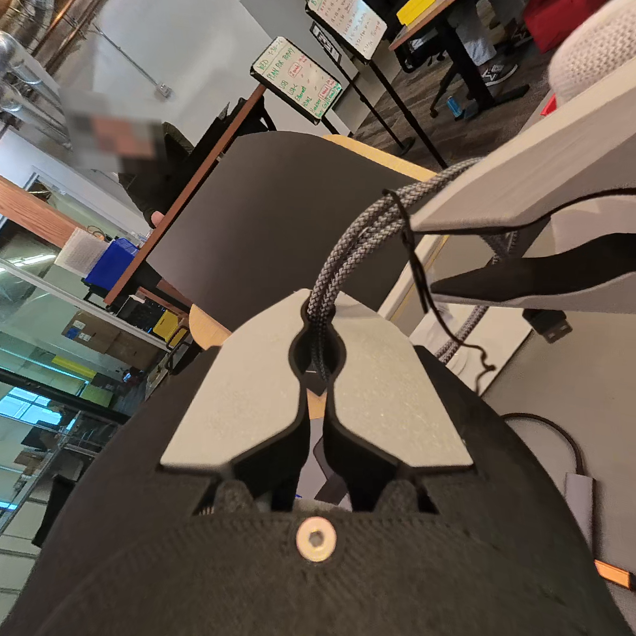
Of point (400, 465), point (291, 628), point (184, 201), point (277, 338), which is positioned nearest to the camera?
point (291, 628)

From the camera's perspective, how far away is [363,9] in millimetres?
1370

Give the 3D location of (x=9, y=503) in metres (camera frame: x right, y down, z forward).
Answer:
(-4.112, 2.469, 4.236)

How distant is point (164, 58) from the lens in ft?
11.757

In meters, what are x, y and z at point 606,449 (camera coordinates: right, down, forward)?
(0.263, 0.120, 0.289)

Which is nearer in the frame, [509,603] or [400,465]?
[509,603]

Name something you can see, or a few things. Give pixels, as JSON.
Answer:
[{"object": "black tie", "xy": [411, 251]}]

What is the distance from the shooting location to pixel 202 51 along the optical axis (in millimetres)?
3690

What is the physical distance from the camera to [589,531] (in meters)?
0.265

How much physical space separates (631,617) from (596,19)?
36.7 centimetres

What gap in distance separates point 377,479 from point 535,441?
0.355 m

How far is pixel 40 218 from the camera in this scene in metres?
2.070

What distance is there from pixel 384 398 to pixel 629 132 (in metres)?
0.071

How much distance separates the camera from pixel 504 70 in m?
2.262

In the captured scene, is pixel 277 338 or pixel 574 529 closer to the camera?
pixel 574 529

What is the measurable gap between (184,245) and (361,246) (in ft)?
1.535

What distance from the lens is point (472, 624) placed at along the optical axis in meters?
0.041

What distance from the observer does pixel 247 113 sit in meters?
1.375
